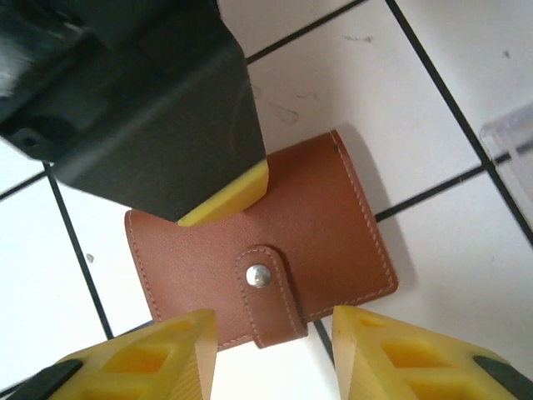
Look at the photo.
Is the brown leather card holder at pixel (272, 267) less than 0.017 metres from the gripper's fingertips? No.
